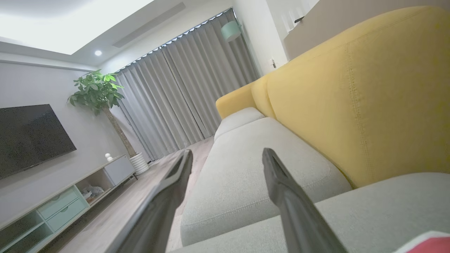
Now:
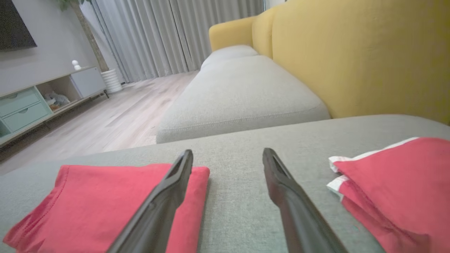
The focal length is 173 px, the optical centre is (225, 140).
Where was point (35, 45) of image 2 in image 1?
[75, 149]
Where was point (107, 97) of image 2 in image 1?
[136, 179]
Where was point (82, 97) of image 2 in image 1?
[115, 185]
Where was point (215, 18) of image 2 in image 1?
[219, 91]
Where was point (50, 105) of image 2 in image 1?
[87, 198]
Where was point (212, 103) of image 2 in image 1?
[226, 187]
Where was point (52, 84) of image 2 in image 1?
[89, 179]
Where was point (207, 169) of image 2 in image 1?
out of view
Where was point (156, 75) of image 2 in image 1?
[177, 148]
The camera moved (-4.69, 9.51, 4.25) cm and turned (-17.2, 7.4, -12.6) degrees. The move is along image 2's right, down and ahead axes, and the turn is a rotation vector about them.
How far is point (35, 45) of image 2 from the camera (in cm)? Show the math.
Match in image 1: (75, 149)
Lens distortion: too large to triangulate
Depth by eye ~ 190.2 cm
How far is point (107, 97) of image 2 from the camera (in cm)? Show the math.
Match in image 1: (136, 179)
Lens distortion: small
Without the rotation = (136, 179) rotated by (17.2, -7.4, 12.6) degrees = (105, 103)
Parallax in y = 103 - 97 = 6 px, too small to triangulate
Depth by eye ~ 273.8 cm
